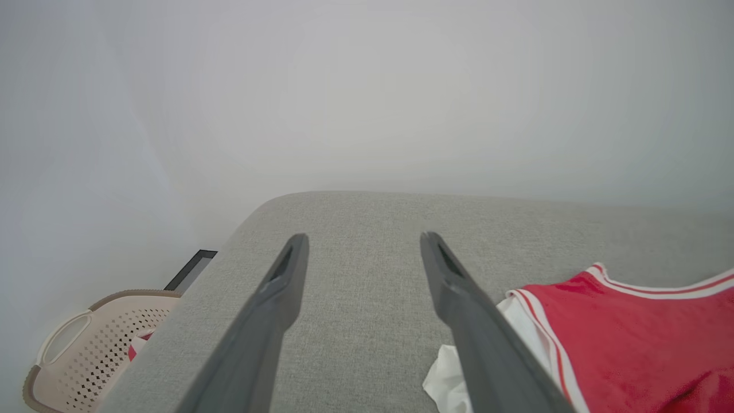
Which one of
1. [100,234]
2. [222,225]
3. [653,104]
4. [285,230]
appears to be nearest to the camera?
[285,230]

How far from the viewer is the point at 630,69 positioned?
42.6 cm

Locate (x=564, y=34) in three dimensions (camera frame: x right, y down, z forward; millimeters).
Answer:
(301, -249, 412)

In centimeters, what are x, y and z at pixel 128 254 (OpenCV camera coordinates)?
(-53.6, 12.7, 61.8)

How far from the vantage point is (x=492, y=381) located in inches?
2.27

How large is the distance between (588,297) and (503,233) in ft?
0.33

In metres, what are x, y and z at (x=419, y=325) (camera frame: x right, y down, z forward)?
(0.045, 0.108, 0.237)

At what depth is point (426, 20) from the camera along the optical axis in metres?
0.43

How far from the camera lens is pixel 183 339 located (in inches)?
10.32

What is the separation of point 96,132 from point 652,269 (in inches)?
34.25

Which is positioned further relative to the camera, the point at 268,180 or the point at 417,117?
the point at 268,180

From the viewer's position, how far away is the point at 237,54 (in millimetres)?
498

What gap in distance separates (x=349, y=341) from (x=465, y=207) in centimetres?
22.8

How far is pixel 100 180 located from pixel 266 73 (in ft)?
1.32

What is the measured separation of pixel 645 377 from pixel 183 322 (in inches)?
15.41

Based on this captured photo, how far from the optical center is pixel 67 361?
47.3cm

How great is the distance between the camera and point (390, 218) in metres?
0.37

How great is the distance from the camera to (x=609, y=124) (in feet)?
1.56

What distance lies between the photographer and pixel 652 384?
0.18 m

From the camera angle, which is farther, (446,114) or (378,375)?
(446,114)

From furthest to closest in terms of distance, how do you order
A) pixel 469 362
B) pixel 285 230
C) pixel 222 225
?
pixel 222 225, pixel 285 230, pixel 469 362

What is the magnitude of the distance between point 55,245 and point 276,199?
42.1cm

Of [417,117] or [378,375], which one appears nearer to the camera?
[378,375]
